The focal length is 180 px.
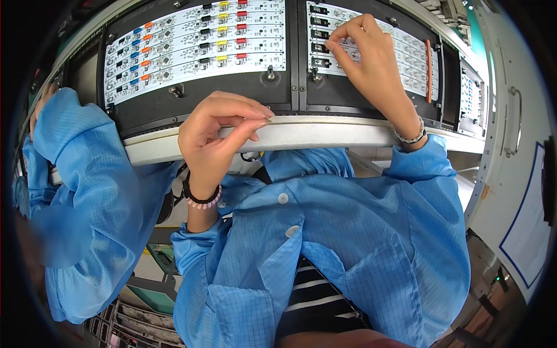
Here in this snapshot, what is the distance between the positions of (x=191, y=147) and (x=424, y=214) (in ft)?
0.923

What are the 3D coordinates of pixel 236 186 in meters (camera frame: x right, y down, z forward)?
(-0.121, 0.015, 0.424)

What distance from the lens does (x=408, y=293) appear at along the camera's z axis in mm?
105

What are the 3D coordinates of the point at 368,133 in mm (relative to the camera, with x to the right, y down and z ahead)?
(126, -72, 244)

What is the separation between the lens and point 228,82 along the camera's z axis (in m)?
0.195

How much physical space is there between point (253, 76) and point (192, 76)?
83mm

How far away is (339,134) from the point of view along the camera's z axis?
0.237 meters

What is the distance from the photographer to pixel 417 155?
0.720ft

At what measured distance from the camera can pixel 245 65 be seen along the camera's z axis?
18.7cm

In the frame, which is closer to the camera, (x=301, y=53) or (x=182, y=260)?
(x=301, y=53)

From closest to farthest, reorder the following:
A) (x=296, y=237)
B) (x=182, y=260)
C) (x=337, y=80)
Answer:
1. (x=296, y=237)
2. (x=337, y=80)
3. (x=182, y=260)

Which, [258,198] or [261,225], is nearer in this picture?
[261,225]

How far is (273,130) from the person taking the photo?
0.228 m

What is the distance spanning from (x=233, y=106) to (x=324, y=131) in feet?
0.467

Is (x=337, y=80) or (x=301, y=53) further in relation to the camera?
(x=337, y=80)

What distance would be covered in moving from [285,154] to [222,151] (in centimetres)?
25.4

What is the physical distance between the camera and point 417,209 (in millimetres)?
194

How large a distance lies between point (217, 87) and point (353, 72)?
16.9 centimetres

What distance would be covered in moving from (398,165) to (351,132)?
0.104 m

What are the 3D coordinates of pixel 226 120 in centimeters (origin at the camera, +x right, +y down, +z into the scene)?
(-6.3, -6.5, 17.6)

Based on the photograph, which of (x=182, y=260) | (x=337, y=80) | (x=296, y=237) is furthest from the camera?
(x=182, y=260)

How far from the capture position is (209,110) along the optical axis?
12.1 centimetres

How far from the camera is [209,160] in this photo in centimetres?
16.3
